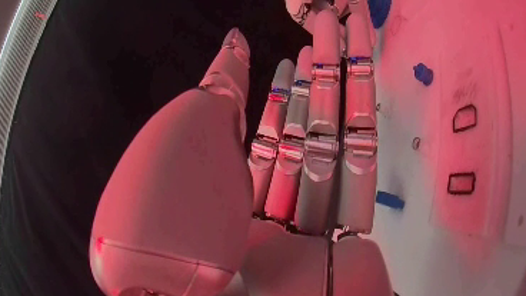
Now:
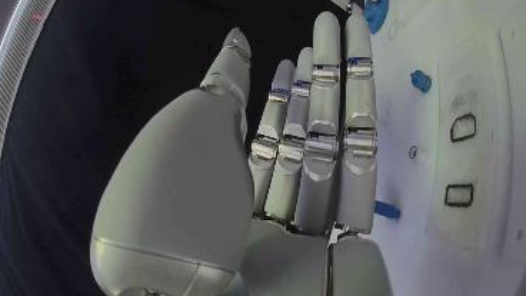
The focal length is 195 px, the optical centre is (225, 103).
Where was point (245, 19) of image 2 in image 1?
[247, 15]
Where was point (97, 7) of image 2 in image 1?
[100, 5]
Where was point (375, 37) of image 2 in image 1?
[378, 32]
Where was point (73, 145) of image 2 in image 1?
[76, 142]
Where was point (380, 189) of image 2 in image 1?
[384, 181]
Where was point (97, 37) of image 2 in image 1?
[100, 35]
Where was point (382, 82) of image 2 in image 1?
[385, 76]
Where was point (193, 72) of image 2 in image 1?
[196, 68]
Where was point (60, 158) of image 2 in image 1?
[63, 155]
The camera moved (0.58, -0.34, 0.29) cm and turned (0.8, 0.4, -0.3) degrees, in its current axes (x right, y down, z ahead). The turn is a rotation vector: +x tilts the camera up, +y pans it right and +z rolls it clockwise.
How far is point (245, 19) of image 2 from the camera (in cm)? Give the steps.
In image 1: (247, 15)
Lens distortion: too large to triangulate
Depth by eye ≈ 68.0 cm
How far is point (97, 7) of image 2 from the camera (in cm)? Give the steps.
In image 1: (100, 5)
Lens distortion: too large to triangulate
Depth by eye ≈ 78.9 cm
